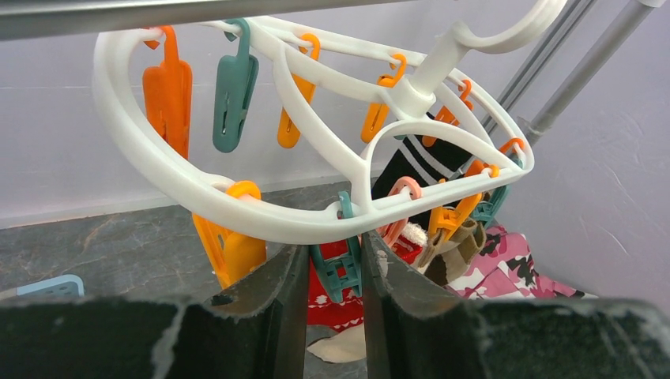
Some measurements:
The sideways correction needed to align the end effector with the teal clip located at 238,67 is 50 millimeters to the left.
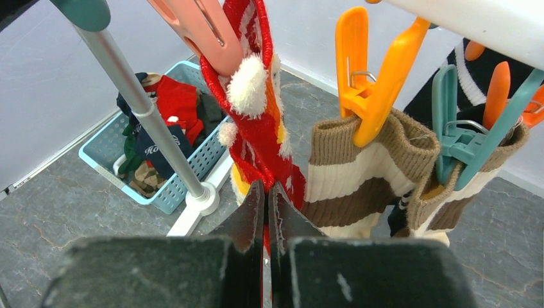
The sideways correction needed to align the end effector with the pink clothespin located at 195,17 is 24 millimeters to the left.
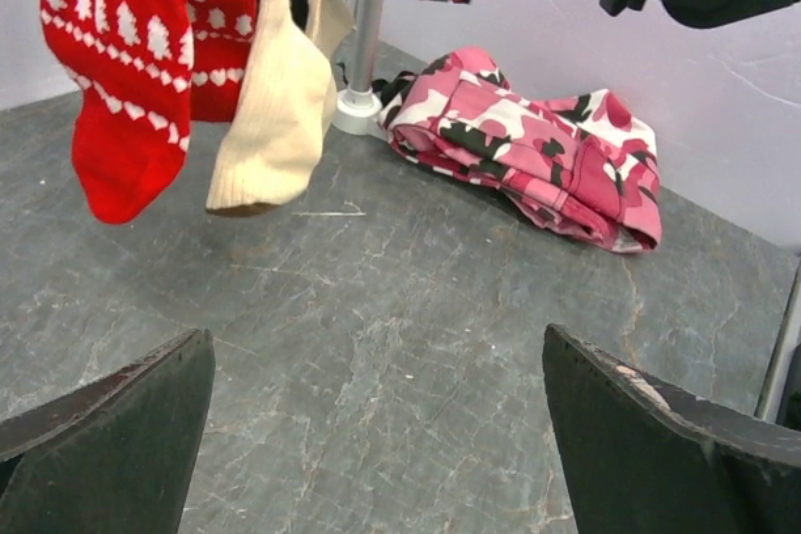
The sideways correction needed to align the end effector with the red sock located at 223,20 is 79 millimeters to the left.
